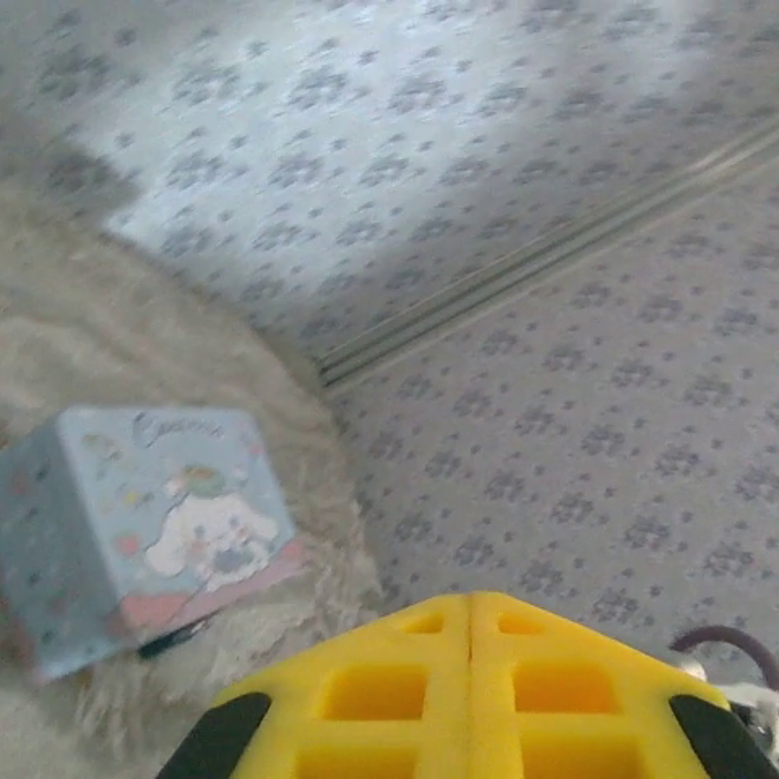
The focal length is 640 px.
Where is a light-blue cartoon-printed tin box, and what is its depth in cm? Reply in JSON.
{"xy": [135, 534], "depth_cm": 33.5}
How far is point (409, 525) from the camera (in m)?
0.80
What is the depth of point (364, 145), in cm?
58.7
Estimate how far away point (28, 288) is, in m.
0.45
